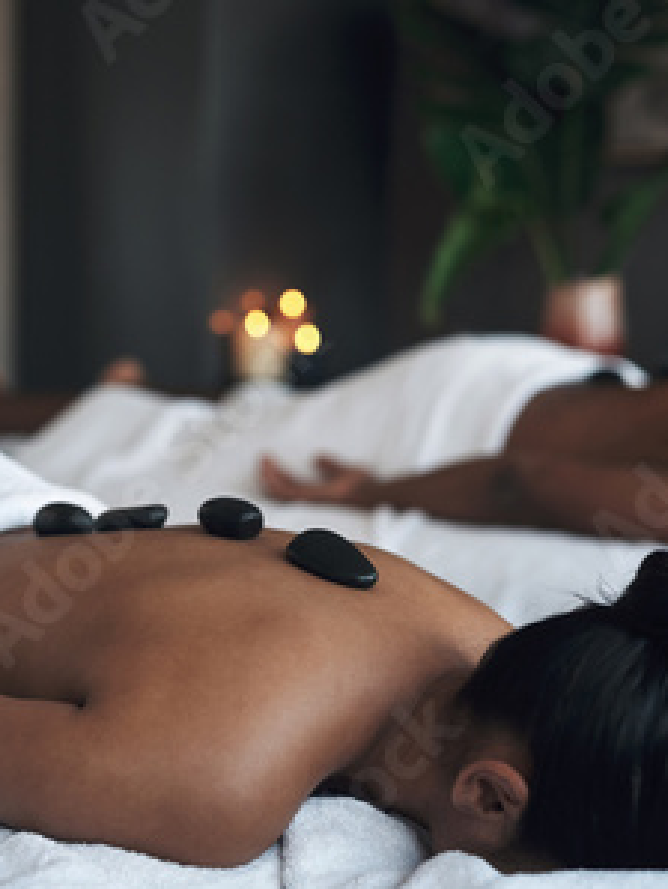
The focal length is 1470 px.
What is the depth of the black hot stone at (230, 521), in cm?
120.1
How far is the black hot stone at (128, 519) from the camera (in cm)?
125.2
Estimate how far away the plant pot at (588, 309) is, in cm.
321.1
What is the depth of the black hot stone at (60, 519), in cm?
125.7
